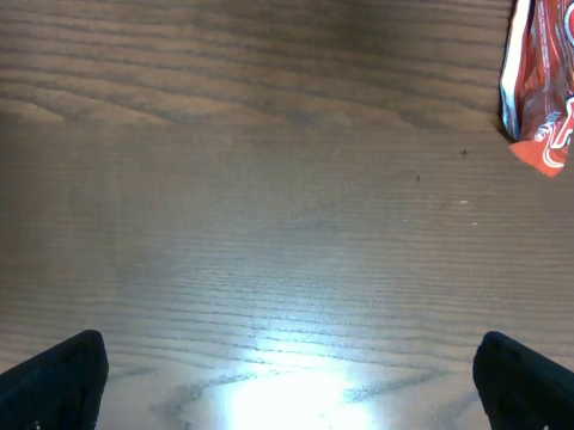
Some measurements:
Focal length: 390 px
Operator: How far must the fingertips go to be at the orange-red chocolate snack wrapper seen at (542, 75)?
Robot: roughly 28.5 cm
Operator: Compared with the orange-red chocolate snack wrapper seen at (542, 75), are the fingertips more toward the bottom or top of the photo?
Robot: bottom
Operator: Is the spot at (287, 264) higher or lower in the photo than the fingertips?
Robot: higher
